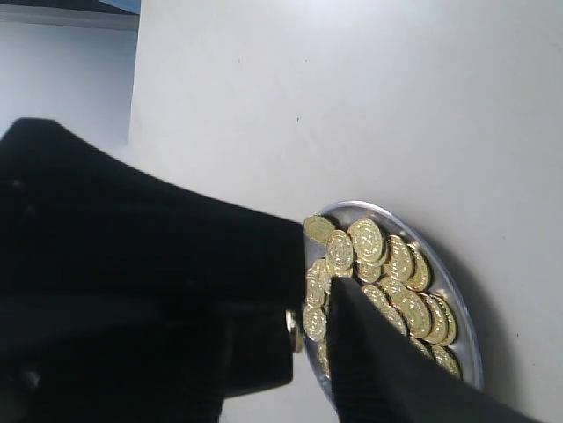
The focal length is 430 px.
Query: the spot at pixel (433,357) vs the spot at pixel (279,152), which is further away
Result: Given the spot at pixel (433,357) and the spot at pixel (279,152), the farther one from the lens is the spot at pixel (279,152).
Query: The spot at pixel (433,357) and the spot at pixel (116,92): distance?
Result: Between the spot at pixel (433,357) and the spot at pixel (116,92), the distance is 1127 millimetres.
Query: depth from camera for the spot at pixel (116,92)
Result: Measured from the camera, the spot at pixel (116,92) is 1205 millimetres away.
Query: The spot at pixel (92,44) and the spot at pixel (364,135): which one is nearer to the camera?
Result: The nearer to the camera, of the spot at pixel (92,44) and the spot at pixel (364,135), is the spot at pixel (364,135).
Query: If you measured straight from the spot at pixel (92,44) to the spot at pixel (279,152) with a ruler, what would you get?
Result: A straight line from the spot at pixel (92,44) to the spot at pixel (279,152) would be 1107 millimetres long.
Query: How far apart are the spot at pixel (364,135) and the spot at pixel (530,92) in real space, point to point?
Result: The distance of the spot at pixel (364,135) from the spot at pixel (530,92) is about 133 millimetres.
